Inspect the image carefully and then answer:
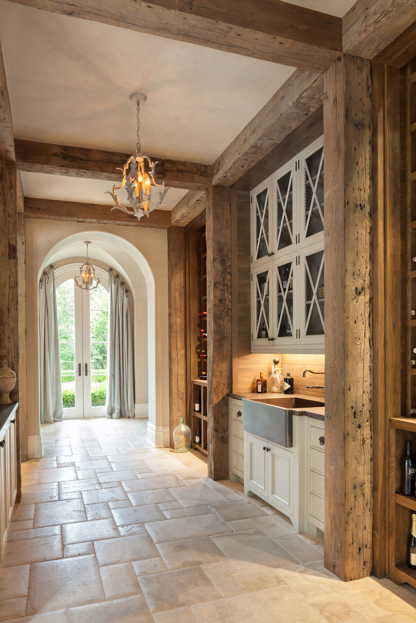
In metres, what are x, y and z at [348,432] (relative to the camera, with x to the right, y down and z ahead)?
(0.75, 0.64, 2.57)

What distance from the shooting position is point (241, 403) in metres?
4.32

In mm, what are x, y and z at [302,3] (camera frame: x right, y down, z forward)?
(487, -1583, 2441)

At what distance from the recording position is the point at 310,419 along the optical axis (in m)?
3.20

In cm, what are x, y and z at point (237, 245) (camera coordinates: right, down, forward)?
(29, -65, 467)

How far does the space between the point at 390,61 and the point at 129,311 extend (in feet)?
22.2

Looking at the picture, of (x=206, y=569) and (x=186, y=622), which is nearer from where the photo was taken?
(x=186, y=622)

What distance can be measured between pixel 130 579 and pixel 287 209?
286cm

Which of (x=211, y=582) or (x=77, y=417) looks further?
(x=77, y=417)

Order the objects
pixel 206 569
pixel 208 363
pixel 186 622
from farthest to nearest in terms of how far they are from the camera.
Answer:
pixel 208 363, pixel 206 569, pixel 186 622

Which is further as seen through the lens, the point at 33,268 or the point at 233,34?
the point at 33,268

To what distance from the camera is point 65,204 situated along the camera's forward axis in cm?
575

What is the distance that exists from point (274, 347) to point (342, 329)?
1576 millimetres

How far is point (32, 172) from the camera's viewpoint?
4463 millimetres

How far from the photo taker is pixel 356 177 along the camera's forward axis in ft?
8.55

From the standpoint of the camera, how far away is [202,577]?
269cm

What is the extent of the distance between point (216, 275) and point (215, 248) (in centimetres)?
26

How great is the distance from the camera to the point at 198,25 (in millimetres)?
2311

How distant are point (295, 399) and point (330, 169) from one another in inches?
80.5

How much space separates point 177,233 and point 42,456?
10.4 feet

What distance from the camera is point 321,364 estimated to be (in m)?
4.09

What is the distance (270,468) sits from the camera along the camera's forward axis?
3.65m

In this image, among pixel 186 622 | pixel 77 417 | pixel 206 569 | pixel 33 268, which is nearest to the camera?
pixel 186 622
